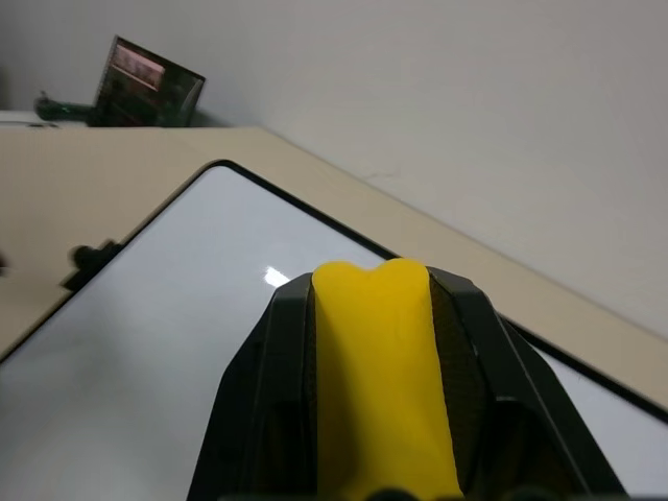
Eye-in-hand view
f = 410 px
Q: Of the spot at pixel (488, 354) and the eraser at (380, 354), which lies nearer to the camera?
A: The spot at pixel (488, 354).
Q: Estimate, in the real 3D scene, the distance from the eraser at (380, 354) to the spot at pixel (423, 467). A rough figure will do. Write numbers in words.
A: One inch.
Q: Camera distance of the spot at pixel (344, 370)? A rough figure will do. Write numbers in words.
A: Three inches.
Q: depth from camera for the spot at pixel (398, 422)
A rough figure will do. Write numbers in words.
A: Three inches.
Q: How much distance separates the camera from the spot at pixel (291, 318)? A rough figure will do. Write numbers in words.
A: Three inches.
